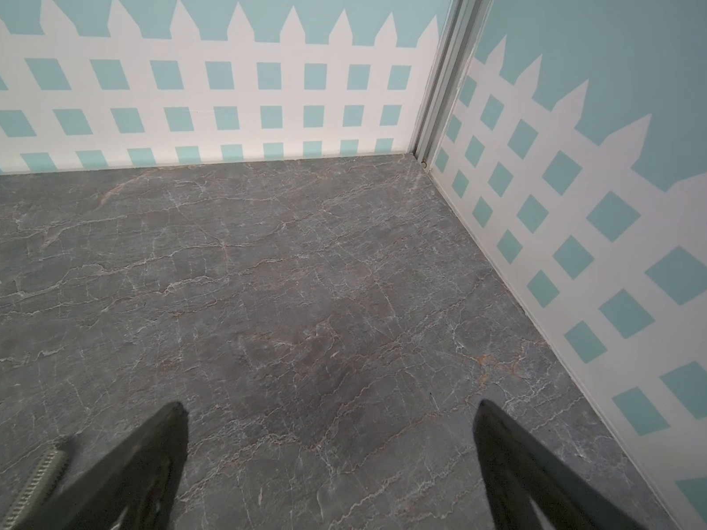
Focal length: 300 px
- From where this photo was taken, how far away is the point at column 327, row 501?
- About 0.191 m
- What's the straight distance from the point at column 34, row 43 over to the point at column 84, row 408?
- About 0.351 m
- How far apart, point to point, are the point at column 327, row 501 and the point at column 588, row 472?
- About 0.186 m
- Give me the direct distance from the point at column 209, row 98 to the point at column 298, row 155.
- About 0.140 m
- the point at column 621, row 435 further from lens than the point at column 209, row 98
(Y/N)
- N
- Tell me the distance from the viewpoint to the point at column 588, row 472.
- About 0.230 m
